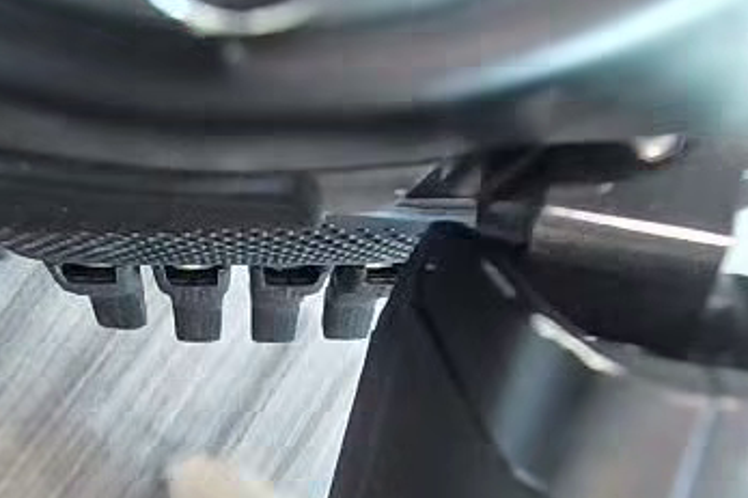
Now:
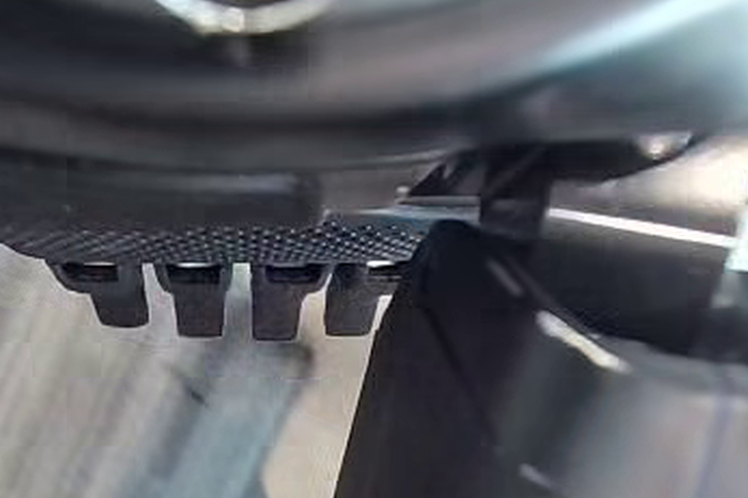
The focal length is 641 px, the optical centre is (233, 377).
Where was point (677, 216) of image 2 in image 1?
moved
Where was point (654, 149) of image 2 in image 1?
moved
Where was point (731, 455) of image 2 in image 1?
moved
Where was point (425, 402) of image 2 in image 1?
on the gripper
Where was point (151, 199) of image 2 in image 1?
on the gripper
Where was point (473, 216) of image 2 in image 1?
on the gripper
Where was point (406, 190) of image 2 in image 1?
on the gripper
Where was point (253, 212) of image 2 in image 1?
on the gripper
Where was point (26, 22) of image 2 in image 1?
on the gripper
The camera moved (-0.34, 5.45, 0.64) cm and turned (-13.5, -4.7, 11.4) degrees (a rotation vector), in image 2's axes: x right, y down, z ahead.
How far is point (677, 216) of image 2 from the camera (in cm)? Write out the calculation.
In image 1: it moved, so can't triangulate
Depth by eye ≈ 4.8 cm
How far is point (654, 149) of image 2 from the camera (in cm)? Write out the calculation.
In image 1: it moved, so can't triangulate
Depth by eye ≈ 4.8 cm
